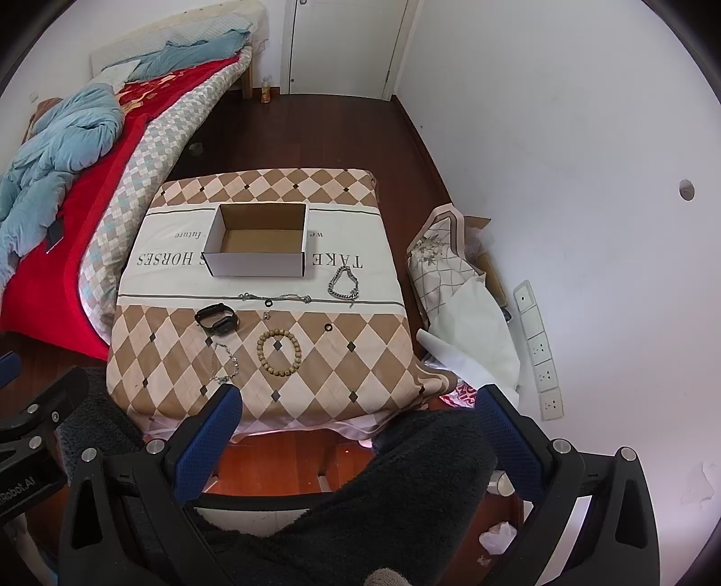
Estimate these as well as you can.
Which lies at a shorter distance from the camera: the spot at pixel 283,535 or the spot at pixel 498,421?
The nearer one is the spot at pixel 498,421.
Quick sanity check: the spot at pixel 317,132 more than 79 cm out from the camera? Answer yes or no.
yes
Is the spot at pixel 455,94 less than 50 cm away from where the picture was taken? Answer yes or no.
no
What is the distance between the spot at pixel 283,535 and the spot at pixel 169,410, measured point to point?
The distance is about 26.0 cm.
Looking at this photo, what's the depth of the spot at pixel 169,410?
About 35.0 cm from the camera.
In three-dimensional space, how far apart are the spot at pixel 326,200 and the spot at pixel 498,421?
Around 59.5 cm.
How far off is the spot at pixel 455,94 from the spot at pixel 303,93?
138.3 cm
